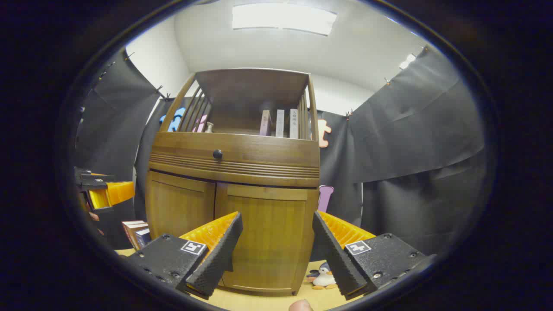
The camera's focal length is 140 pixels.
In this picture, how far from the camera is the surface at 363,147, in centimetres? Round it. Spell it out.
ninety centimetres
Is the surface at 208,234 out past 4 centimetres from the camera? Answer yes or no.
yes
Estimate depth: the surface at 202,83. Report lengths in centimetres. Round it. Spell it out.
fifty-six centimetres
Depth estimate for the surface at 287,141, please. Report lengths in centimetres. Round it. Spell it out.
thirty-seven centimetres
